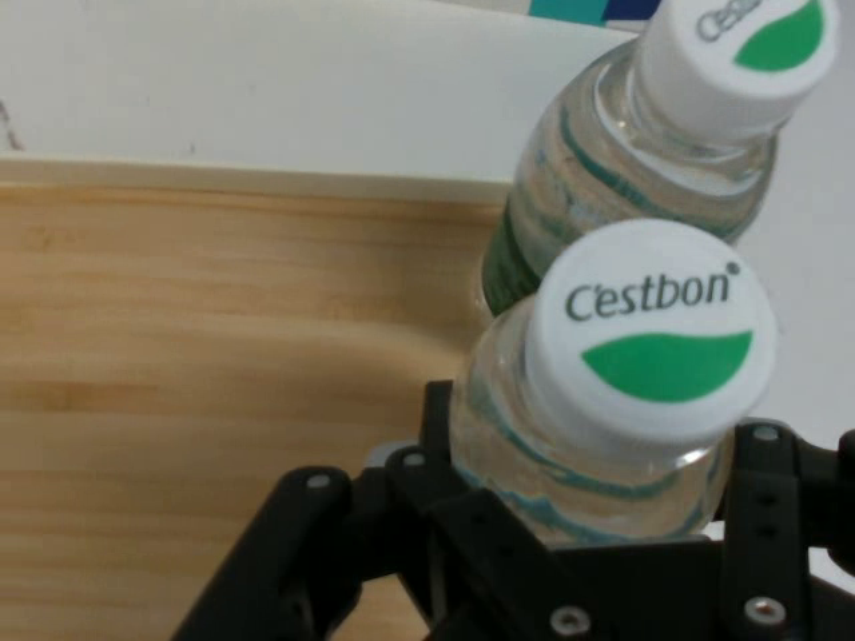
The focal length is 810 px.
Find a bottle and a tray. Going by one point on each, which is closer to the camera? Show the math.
Bottle: at (663, 132), depth ≈ 15.9 cm
Tray: at (203, 343), depth ≈ 31.1 cm
Depths: 15.9 < 31.1
Closer: bottle
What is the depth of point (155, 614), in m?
0.285
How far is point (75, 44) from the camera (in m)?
0.343
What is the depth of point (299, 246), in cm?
32.4
